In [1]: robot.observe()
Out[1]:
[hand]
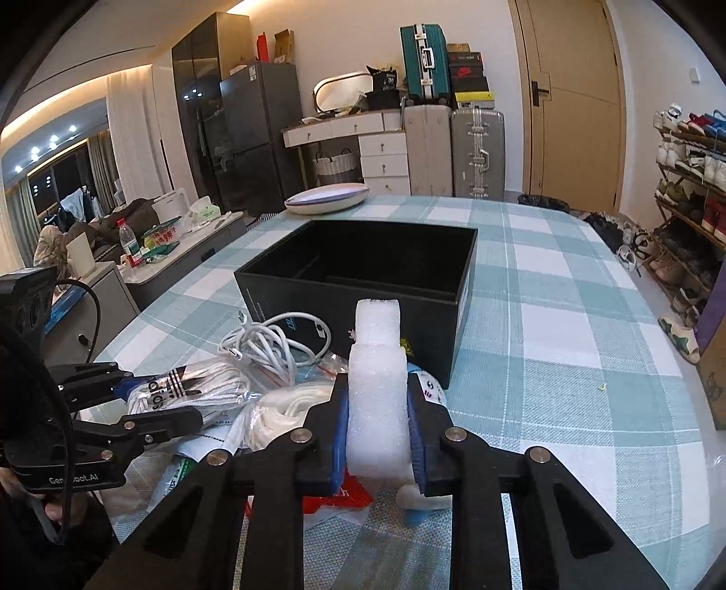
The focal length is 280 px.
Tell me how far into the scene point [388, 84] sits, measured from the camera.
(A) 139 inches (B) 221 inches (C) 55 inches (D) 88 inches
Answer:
C
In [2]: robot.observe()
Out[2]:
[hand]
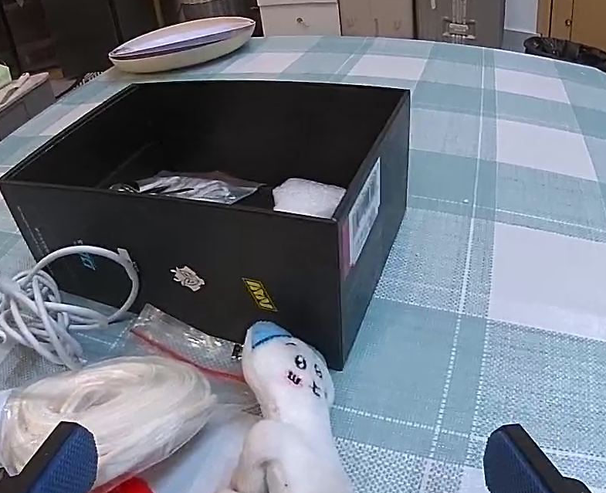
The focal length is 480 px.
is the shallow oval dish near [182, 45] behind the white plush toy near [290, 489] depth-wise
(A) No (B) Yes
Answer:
B
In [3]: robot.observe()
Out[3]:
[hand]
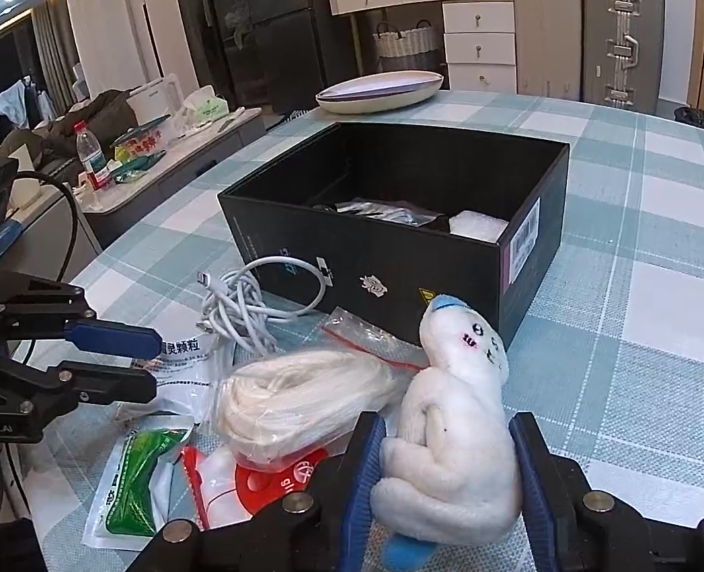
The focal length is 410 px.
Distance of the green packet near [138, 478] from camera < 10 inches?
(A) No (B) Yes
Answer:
B
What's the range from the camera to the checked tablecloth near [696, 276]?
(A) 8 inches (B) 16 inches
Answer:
A
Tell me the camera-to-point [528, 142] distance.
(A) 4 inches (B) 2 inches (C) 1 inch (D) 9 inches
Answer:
D
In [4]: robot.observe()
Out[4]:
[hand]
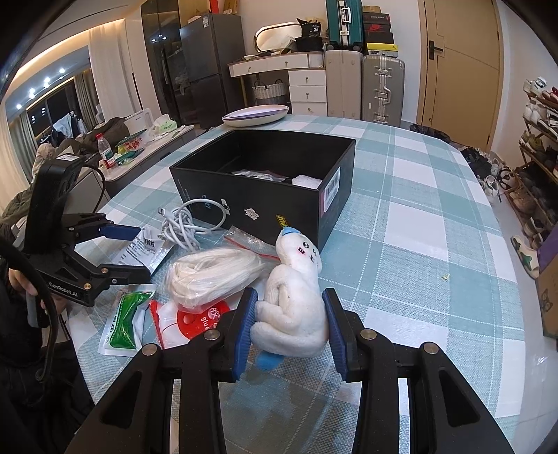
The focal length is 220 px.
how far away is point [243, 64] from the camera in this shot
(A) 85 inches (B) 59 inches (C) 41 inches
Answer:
B
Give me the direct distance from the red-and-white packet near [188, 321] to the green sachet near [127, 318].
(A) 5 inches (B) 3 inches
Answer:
B
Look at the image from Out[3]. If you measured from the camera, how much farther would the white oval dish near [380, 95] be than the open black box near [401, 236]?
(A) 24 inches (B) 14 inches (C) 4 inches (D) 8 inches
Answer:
B
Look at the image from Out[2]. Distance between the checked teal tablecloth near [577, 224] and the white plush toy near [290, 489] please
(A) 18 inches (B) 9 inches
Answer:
B
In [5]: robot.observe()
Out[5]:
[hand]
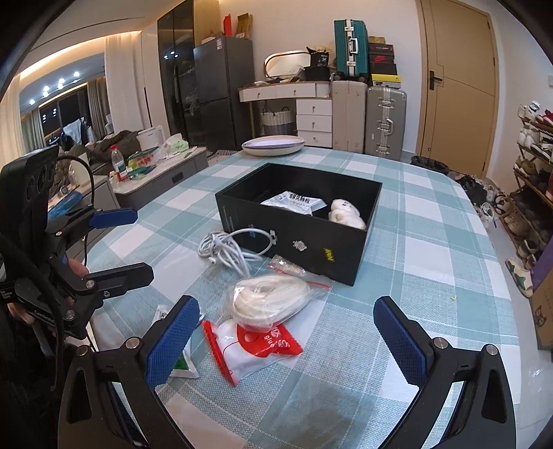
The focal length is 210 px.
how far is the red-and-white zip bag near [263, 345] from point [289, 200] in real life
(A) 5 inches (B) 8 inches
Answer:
B
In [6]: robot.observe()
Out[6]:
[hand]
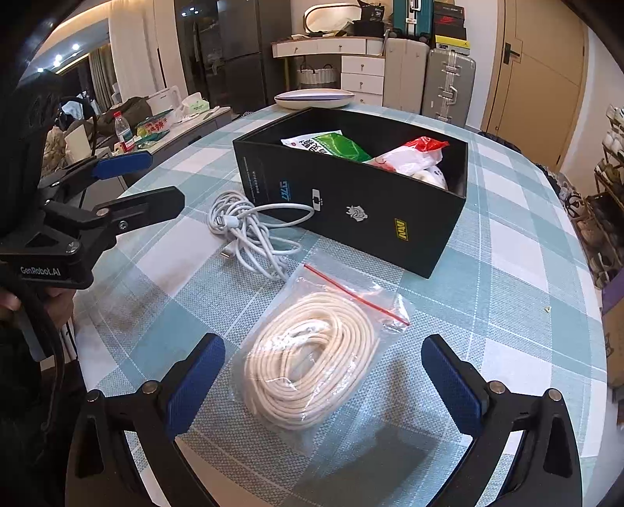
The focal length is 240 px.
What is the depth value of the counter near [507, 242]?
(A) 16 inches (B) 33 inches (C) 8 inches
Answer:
C
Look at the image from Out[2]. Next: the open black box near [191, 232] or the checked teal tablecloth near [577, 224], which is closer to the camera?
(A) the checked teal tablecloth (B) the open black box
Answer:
B
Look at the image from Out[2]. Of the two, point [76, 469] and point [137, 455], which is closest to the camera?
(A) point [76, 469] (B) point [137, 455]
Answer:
A
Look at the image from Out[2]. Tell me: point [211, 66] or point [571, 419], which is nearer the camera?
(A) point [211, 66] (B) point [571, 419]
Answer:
B
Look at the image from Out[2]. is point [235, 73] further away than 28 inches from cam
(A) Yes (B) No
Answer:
B
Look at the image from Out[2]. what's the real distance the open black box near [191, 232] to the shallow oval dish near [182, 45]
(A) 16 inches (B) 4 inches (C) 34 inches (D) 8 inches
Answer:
A
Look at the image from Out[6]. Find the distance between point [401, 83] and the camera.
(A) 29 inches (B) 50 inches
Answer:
B
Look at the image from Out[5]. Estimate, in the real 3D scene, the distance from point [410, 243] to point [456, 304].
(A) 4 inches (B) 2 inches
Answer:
A
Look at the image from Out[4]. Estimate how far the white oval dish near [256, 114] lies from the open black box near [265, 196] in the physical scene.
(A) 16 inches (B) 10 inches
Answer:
A
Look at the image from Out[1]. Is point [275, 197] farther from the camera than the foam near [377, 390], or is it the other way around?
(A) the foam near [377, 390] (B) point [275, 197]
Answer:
B
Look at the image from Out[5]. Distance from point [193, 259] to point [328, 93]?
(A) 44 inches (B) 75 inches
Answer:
B
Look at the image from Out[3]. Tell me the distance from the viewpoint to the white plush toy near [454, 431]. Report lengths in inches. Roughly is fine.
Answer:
4 inches
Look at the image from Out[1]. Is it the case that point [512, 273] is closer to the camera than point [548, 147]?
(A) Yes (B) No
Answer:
A
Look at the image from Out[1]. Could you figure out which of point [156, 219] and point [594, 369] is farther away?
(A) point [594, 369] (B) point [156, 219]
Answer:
B
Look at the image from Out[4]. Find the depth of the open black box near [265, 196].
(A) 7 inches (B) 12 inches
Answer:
A
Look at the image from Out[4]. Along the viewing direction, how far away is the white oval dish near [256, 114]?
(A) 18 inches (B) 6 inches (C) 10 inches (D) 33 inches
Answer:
A
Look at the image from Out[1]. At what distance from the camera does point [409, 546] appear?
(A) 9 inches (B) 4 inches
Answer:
B
